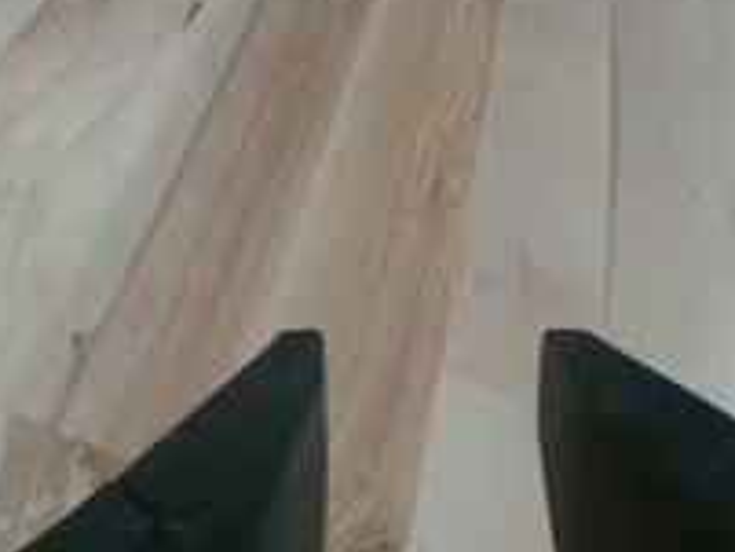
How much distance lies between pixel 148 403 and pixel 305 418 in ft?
0.55

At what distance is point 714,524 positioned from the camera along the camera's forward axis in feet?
0.23

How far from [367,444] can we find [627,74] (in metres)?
0.22

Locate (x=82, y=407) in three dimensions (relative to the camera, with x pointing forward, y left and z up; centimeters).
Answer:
(24.2, 5.8, -2.6)

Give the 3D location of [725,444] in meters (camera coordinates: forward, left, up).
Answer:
(0.082, -0.024, -0.011)

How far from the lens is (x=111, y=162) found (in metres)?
0.29

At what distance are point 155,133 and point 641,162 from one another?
0.17m

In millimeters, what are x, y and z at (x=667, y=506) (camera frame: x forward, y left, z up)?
(78, -19, -15)

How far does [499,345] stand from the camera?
0.998ft

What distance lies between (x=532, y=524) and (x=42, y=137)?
148 millimetres

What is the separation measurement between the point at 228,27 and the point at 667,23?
20.2cm

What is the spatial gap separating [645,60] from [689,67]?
21mm

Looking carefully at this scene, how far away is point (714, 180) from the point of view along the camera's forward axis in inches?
15.69

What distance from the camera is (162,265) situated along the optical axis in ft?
0.91

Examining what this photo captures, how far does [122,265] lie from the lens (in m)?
0.27

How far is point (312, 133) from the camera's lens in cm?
33.3

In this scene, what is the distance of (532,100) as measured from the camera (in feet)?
1.28

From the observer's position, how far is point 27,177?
0.28 meters
